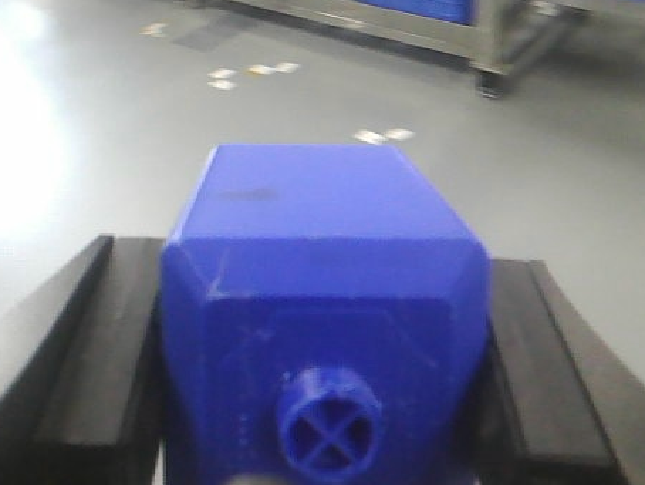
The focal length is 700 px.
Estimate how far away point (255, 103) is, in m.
2.159
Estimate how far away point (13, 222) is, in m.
1.771
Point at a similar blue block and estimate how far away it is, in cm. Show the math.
Position in the image: (326, 295)
Edges: (164, 332), (486, 332)
Size in the image = 486 − 164 = 322 px
Real size ≈ 4.2 cm
Distance from the camera = focal length × real size ÷ size in the image = 700 × 4.2 ÷ 322 = 9.1 cm
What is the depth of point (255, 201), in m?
0.103
